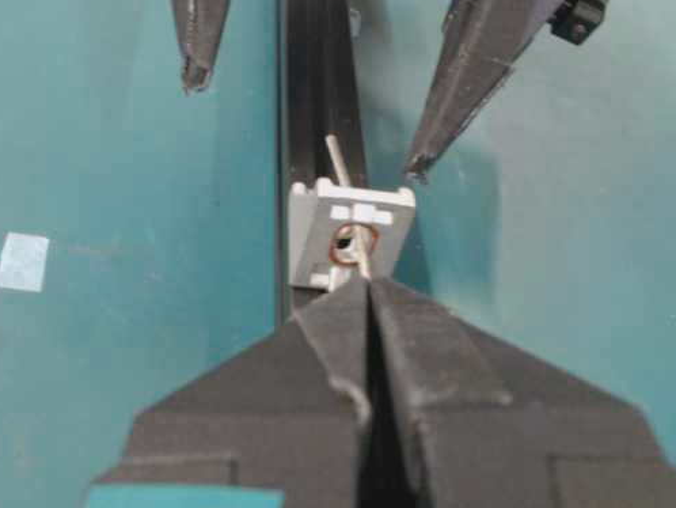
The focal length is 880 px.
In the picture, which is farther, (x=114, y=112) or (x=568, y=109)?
(x=568, y=109)

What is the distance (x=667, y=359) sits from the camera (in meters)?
0.246

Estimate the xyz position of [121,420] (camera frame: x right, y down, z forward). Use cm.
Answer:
(-4.8, 3.7, 19.5)

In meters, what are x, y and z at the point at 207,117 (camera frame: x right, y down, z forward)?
(-0.040, -0.041, 0.269)

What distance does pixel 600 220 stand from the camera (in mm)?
279

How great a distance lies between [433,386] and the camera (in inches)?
3.63

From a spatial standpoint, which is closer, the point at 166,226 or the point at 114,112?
the point at 166,226

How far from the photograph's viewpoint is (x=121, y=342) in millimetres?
208

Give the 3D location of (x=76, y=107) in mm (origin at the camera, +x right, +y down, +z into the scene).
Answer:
(-76, -42, 258)

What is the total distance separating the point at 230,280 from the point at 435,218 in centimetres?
6.8

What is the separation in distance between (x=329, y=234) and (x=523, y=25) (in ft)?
0.220

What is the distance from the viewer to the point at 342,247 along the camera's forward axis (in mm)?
178

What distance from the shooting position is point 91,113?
0.847ft

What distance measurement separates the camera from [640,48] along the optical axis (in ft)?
1.178

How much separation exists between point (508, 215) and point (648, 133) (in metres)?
0.083

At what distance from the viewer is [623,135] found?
315mm

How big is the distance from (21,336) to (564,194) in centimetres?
17.1

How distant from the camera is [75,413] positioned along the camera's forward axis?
193mm

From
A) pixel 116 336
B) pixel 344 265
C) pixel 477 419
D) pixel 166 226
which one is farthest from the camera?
pixel 166 226

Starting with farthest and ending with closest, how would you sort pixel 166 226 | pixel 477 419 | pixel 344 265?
1. pixel 166 226
2. pixel 344 265
3. pixel 477 419

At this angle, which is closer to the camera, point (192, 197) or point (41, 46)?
point (192, 197)

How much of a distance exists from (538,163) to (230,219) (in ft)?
0.360

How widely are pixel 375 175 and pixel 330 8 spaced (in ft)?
0.166
